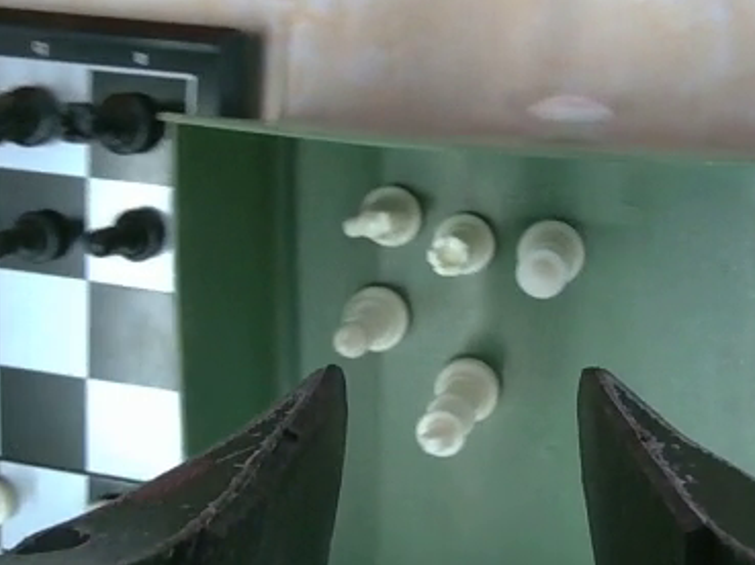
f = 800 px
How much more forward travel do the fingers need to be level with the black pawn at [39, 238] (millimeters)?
82 millimeters from the fingertips.
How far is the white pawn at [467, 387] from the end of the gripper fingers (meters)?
0.086 meters away.
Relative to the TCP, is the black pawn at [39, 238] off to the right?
no
